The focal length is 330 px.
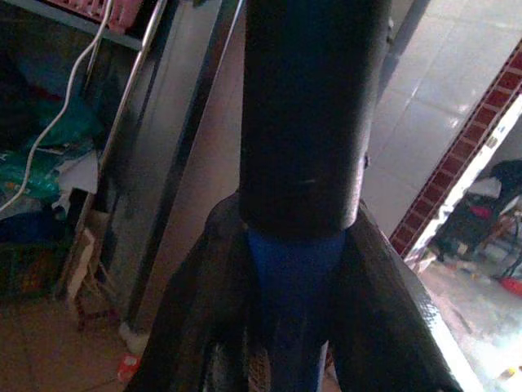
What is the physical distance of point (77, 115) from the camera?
2.962ft

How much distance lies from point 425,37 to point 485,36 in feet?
0.538

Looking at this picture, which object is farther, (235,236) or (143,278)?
(143,278)

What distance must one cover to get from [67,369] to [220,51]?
34.37 inches

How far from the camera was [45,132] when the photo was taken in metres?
0.693

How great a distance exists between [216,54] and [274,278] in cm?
69.2

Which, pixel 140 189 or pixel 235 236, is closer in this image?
pixel 235 236

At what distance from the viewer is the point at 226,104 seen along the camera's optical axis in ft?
2.426

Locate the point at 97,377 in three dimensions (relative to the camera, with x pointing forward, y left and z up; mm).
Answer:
(863, 435, -487)

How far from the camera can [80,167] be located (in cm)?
82.2

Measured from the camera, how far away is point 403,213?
3.467 ft

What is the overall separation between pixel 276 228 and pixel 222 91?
69.8 centimetres

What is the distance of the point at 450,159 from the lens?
97.4 centimetres

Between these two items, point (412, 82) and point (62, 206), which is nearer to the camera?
point (62, 206)

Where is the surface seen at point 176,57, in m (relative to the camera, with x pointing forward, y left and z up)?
(0.771, 0.205, 0.312)

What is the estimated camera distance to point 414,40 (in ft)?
3.473

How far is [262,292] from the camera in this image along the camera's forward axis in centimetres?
7.0
